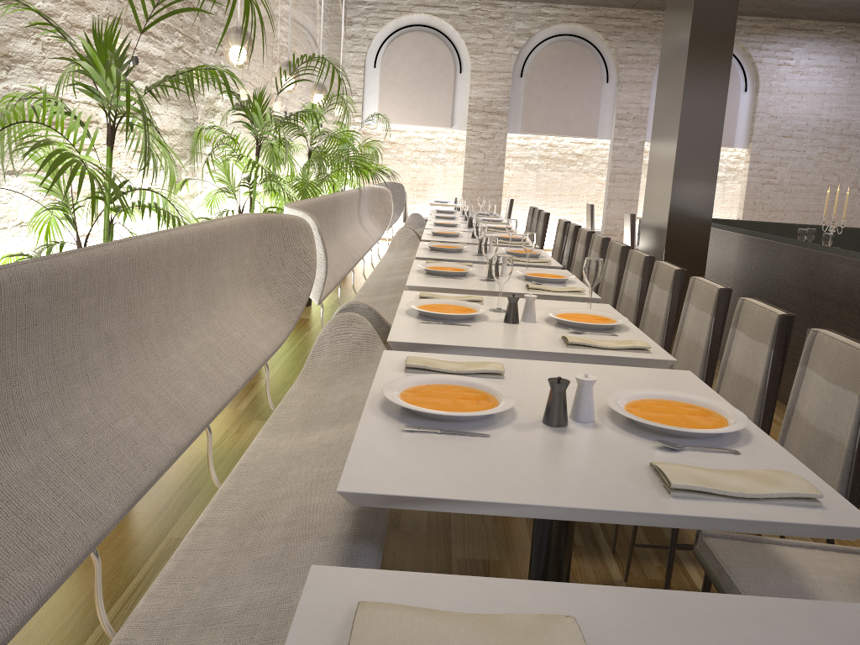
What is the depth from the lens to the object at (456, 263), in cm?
437.5
